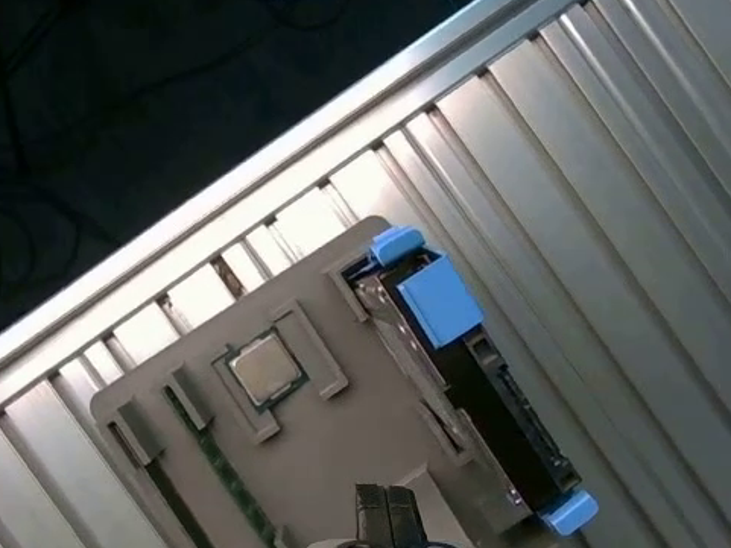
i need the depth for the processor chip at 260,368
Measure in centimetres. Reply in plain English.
Roughly 34.2 cm.
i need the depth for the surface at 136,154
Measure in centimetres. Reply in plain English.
Roughly 117.7 cm.
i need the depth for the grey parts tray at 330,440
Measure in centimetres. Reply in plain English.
Roughly 35.3 cm.
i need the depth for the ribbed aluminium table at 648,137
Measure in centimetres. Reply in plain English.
Roughly 38.0 cm.
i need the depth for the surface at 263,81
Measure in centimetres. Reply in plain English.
Roughly 119.9 cm.
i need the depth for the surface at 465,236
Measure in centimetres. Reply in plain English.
Roughly 37.0 cm.
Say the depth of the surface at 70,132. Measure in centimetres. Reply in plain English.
The depth is 116.8 cm.
